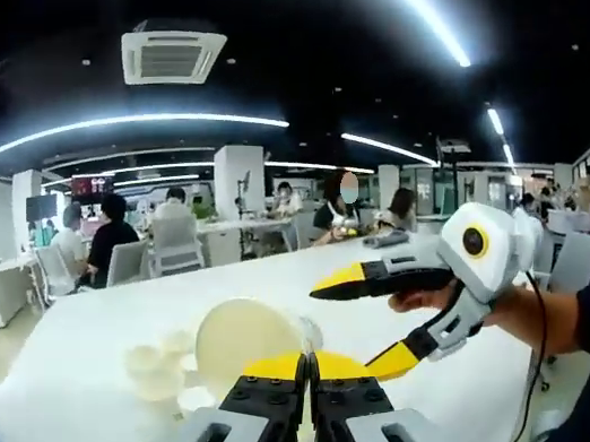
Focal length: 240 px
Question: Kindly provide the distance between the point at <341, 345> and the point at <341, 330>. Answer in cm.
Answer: 5.9 cm

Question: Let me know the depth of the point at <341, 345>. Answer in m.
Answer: 0.430 m

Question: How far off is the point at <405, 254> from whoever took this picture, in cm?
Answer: 20.9 cm

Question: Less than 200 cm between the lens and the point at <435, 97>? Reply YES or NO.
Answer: NO

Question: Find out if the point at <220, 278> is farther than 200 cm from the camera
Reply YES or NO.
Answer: NO

